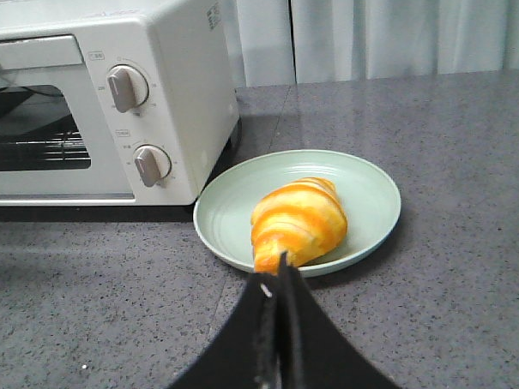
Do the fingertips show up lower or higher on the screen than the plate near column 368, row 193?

Lower.

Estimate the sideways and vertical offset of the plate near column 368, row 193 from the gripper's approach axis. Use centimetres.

9.7 centimetres to the right, then 8.4 centimetres down.

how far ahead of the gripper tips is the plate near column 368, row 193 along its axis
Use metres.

0.301 metres.

